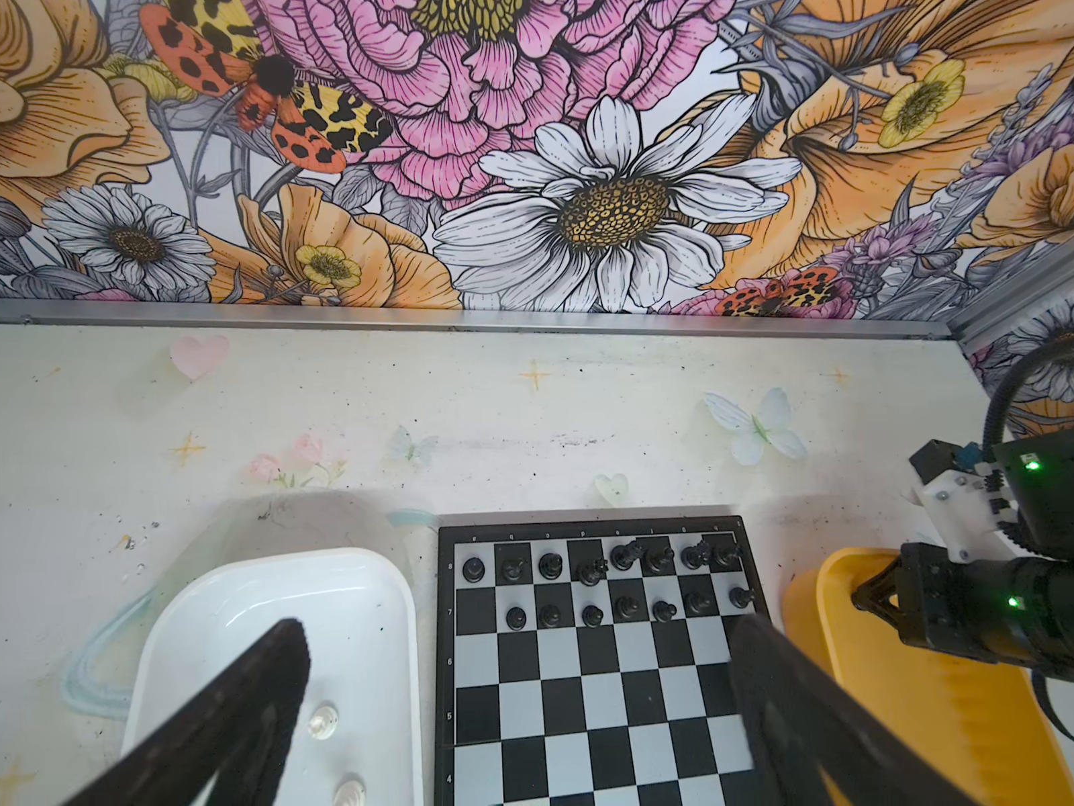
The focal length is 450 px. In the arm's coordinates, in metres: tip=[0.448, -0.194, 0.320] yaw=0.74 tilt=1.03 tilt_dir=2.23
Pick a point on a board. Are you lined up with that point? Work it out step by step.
Board: at (581, 714)
Where the gripper would land if lowered vertically: (463, 680)
Offset right in the picture ≈ 0.088 m
Offset up in the picture ≈ -0.021 m
Picture right, in the arm's axes = (cos(yaw), sin(yaw)) = (cos(0.74), sin(0.74)) = (0.738, 0.674)
Picture up, in the arm's axes = (-sin(yaw), cos(yaw)) = (-0.674, 0.738)
Move = offset right · picture right + offset up · picture up = 0.088 · (0.738, 0.674) + (-0.021) · (-0.674, 0.738) = (0.079, 0.044) m
Target = tip + move = (0.448, -0.194) + (0.079, 0.044) = (0.527, -0.150) m
Distance to move = √(0.079² + 0.044²) = 0.090 m
Lined up (within 0.02 m)? 0.090 ≥ 0.02, so no
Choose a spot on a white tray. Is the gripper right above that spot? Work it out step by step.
White tray: at (339, 589)
Where the gripper would land if lowered vertically: (463, 680)
Offset right in the picture ≈ -0.102 m
Offset up in the picture ≈ 0.059 m
Picture right, in the arm's axes = (cos(yaw), sin(yaw)) = (cos(0.74), sin(0.74)) = (0.738, 0.674)
Picture up, in the arm's axes = (-sin(yaw), cos(yaw)) = (-0.674, 0.738)
Move = offset right · picture right + offset up · picture up = -0.102 · (0.738, 0.674) + 0.059 · (-0.674, 0.738) = (-0.115, -0.025) m
Target = tip + move = (0.448, -0.194) + (-0.115, -0.025) = (0.333, -0.219) m
Distance to move = √((-0.115)² + (-0.025)²) = 0.118 m
Lined up (within 0.02 m)? 0.118 ≥ 0.02, so no
